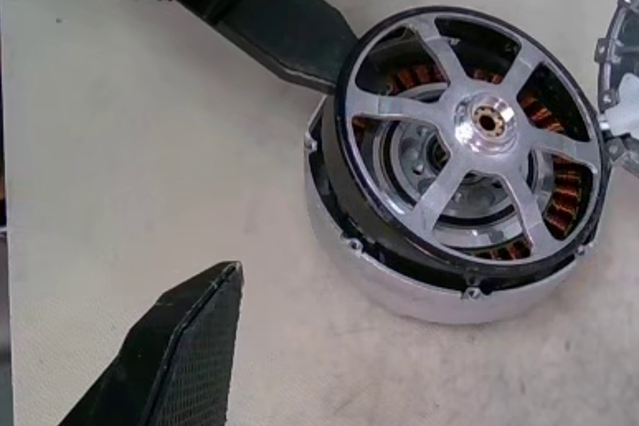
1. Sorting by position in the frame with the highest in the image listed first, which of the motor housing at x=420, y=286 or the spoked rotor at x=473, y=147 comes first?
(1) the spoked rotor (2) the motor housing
1
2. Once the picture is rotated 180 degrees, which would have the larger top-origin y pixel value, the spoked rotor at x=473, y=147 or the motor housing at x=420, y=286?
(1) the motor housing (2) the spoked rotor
2
